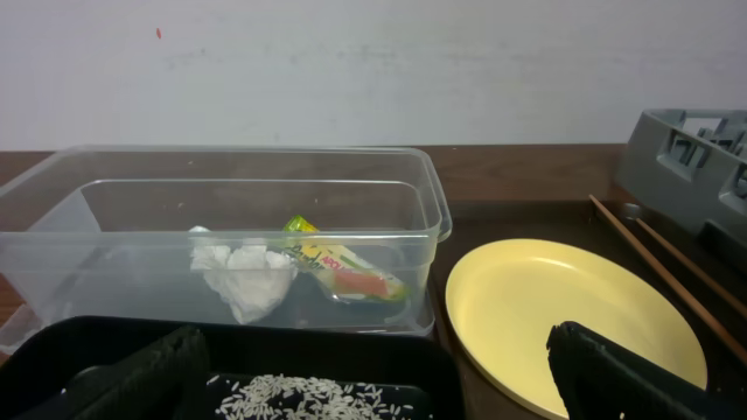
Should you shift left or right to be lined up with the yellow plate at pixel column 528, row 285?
right

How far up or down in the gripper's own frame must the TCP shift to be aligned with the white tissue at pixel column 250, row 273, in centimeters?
down by 7.9

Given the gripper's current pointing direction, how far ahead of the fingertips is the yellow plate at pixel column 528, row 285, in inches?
8.2

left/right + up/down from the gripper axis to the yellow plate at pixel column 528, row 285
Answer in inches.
right by 5.5 and down by 5.5

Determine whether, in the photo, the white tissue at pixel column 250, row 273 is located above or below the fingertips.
above

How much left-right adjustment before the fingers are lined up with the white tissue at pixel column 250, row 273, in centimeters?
left by 8.5

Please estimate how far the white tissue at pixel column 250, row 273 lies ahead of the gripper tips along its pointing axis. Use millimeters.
141

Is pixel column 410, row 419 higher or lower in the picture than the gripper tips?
lower

